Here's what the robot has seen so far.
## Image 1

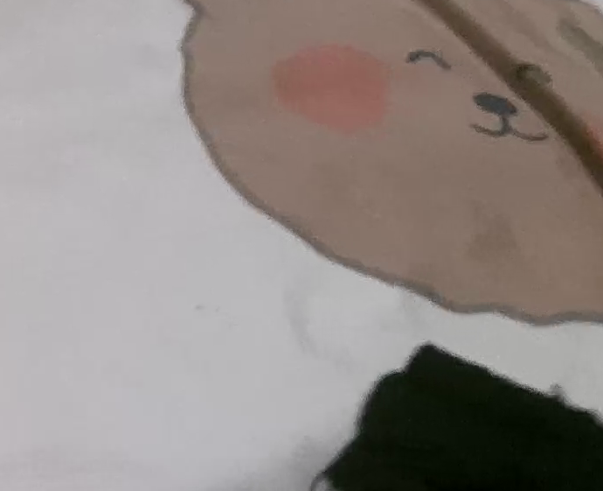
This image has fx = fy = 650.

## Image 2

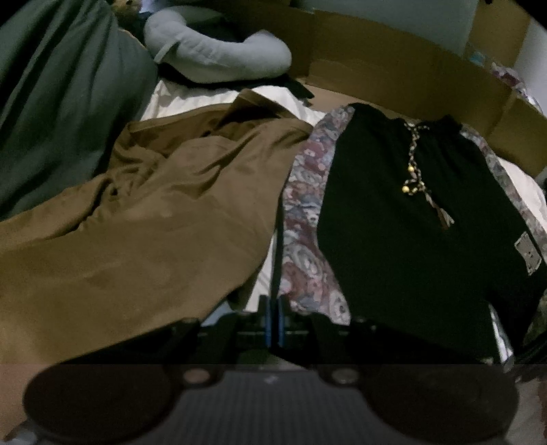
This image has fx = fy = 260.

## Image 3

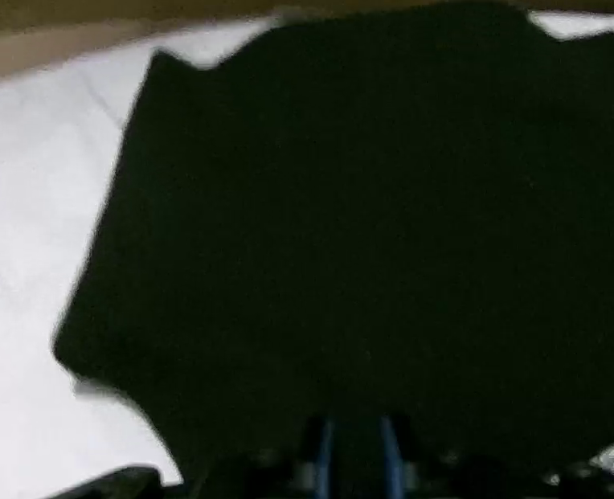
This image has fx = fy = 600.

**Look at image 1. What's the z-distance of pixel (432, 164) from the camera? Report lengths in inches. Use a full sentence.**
Relative to the camera, pixel (432, 164) sits at a depth of 8.3 inches.

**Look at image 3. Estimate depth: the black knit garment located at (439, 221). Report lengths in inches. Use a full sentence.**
The depth of the black knit garment located at (439, 221) is 9.3 inches.

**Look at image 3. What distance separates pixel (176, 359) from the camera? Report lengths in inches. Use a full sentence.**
Pixel (176, 359) sits 7.8 inches from the camera.

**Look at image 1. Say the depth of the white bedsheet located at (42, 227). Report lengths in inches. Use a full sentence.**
The range from the camera to the white bedsheet located at (42, 227) is 7.3 inches.

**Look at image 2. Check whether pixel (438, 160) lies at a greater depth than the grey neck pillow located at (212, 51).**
yes

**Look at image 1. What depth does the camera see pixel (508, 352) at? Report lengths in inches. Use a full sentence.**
From where the picture was taken, pixel (508, 352) is about 7.1 inches away.

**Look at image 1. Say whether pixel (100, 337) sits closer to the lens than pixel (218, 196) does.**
yes

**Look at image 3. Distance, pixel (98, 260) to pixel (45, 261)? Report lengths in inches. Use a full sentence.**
As the crow flies, pixel (98, 260) to pixel (45, 261) is 1.5 inches.

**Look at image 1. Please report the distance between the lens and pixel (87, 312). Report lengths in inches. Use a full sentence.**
Looking through the camera, pixel (87, 312) is about 6.8 inches away.

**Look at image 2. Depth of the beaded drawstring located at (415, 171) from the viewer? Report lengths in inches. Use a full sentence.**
From the look of it, the beaded drawstring located at (415, 171) is 14.2 inches from the camera.

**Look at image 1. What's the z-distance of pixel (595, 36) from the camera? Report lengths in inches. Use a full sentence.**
Looking through the camera, pixel (595, 36) is about 10.2 inches away.

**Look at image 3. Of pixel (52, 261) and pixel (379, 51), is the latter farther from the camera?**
yes

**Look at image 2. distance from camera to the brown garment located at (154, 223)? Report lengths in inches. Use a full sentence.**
The z-distance from the camera to the brown garment located at (154, 223) is 9.8 inches.

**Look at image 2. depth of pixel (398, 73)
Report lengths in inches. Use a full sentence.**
The depth at pixel (398, 73) is 16.8 inches.

